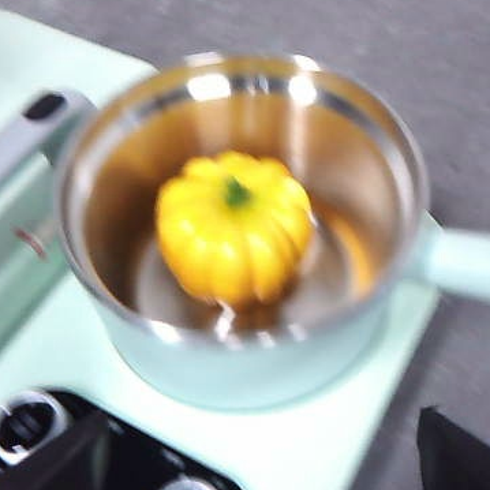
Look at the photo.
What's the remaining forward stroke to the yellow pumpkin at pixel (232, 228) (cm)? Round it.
18 cm
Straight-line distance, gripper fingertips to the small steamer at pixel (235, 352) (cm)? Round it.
11 cm
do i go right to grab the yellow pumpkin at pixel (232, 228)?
no
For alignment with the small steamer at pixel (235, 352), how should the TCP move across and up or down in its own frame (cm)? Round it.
left by 1 cm, down by 4 cm
